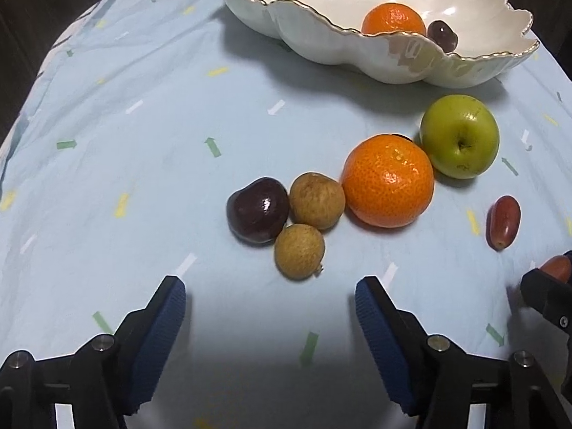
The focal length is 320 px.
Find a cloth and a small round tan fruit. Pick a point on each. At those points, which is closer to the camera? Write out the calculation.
Cloth: pixel (164, 105), depth ~ 19.2 cm
Small round tan fruit: pixel (298, 246), depth ~ 12.8 cm
Depths: 12.8 < 19.2
Answer: small round tan fruit
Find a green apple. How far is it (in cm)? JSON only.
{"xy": [460, 130], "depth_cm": 13.9}
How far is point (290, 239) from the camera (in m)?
0.130
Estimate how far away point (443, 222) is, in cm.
15.1
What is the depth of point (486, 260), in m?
0.139
